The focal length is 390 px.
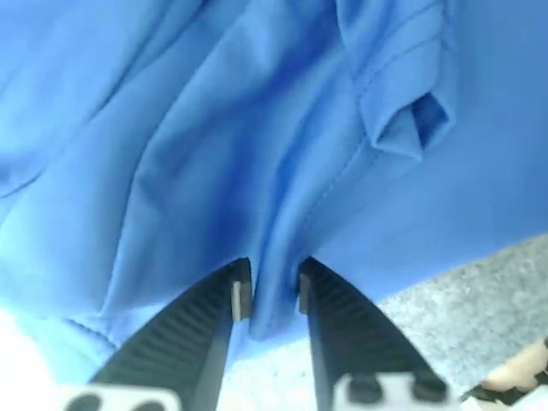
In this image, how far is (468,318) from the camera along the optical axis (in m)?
0.165

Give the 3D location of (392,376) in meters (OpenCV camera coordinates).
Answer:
(0.025, 0.035, 0.080)

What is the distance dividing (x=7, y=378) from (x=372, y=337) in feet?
0.527

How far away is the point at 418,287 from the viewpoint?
156 millimetres

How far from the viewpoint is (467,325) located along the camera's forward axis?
0.547ft

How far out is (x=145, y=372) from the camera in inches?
3.27

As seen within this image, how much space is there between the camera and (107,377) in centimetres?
8.1

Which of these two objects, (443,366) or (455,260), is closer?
(455,260)

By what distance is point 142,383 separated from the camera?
80 mm

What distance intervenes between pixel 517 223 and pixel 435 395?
0.088m

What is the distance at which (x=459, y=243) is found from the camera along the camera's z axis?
0.452ft

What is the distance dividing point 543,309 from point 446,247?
6.8 cm

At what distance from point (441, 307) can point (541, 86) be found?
0.091 m

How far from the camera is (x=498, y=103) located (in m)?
0.118

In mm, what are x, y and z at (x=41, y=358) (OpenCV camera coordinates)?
(-95, 62, 158)

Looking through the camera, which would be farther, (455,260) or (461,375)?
(461,375)

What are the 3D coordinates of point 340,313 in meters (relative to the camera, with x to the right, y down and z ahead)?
(0.018, 0.028, 0.102)

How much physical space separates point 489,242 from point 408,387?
0.083 metres

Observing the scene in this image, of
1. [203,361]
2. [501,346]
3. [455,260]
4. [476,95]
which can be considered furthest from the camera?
[501,346]

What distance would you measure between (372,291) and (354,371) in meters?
0.063

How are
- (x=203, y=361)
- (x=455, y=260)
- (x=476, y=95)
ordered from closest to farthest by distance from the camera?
(x=203, y=361)
(x=476, y=95)
(x=455, y=260)

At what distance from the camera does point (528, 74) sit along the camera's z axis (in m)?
0.116
